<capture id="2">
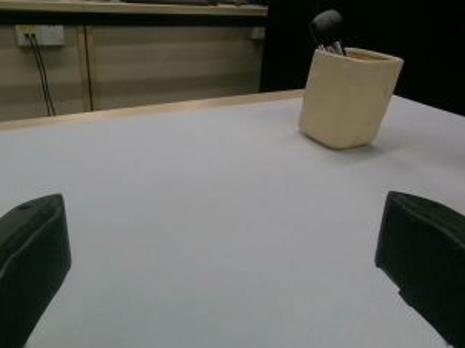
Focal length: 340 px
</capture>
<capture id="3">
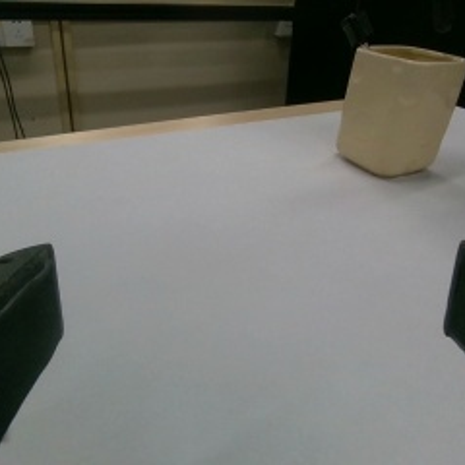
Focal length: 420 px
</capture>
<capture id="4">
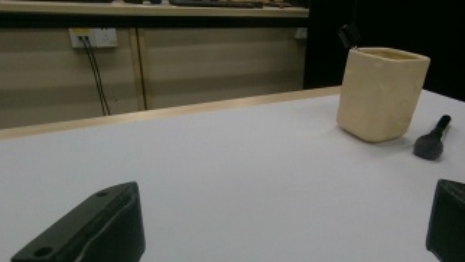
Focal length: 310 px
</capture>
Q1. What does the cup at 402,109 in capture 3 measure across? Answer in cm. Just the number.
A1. 9.7

